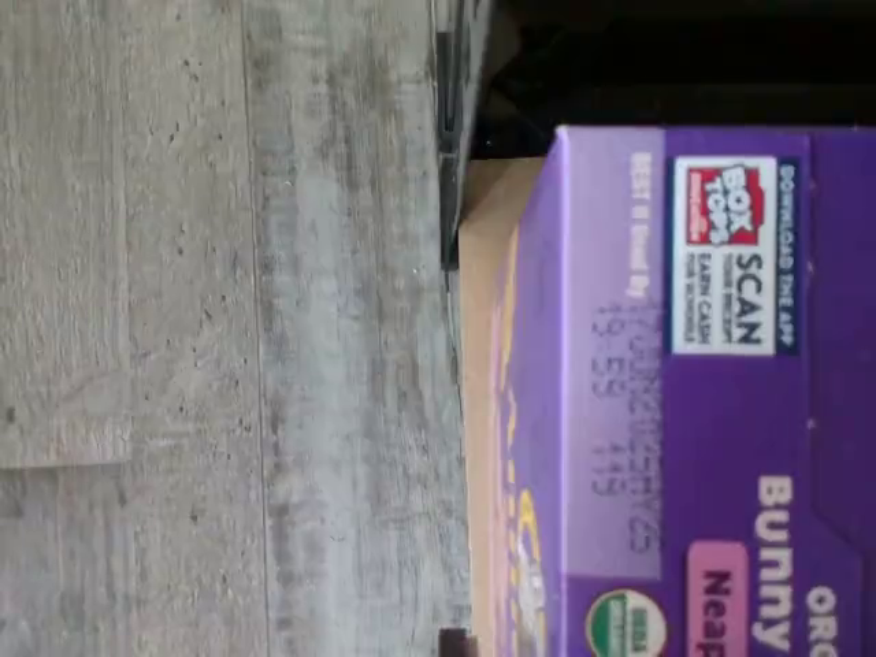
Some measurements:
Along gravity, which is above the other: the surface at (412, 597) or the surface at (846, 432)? surface at (846, 432)
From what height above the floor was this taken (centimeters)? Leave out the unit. 37.8
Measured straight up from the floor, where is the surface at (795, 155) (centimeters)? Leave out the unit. 27.8
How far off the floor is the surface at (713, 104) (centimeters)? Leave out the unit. 13.1
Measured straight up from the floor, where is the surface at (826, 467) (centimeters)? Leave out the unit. 27.7
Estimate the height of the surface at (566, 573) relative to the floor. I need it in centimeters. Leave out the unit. 27.3
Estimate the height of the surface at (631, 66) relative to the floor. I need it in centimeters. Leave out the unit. 13.9
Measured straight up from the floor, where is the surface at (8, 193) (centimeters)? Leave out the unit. 0.0
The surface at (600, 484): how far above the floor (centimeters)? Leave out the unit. 27.5
